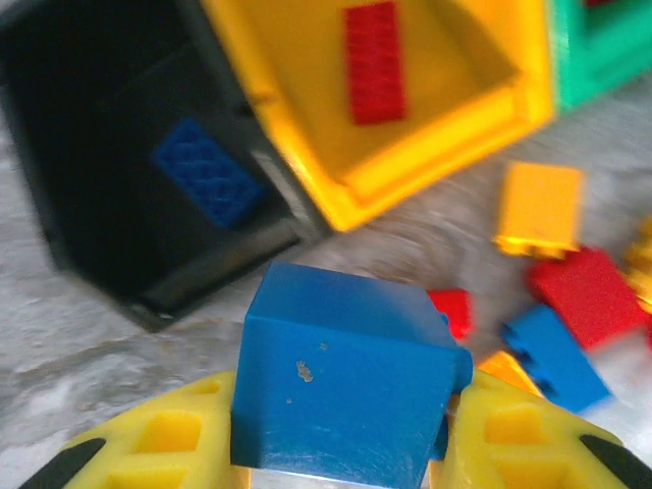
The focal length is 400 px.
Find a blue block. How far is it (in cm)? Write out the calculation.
Position in the image: (351, 366)
Edge pixels: (239, 360), (449, 395)
Size in pixels = sqrt((449 - 239)**2 + (395 - 360)**2) = 213 px
Real size ~ 3.7 cm
Depth = focal length * real size / size in pixels = 400 * 3.7 / 213 = 6.9 cm
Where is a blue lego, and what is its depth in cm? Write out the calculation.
Position in the image: (553, 359)
Edge pixels: (522, 316), (585, 407)
Size in pixels = sqrt((585 - 522)**2 + (407 - 316)**2) = 111 px
Real size ~ 4.8 cm
Depth = focal length * real size / size in pixels = 400 * 4.8 / 111 = 17.3 cm
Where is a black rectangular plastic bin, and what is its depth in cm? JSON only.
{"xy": [100, 75], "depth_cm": 25.9}
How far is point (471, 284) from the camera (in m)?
0.221
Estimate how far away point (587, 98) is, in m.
0.188
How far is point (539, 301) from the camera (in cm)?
20.8
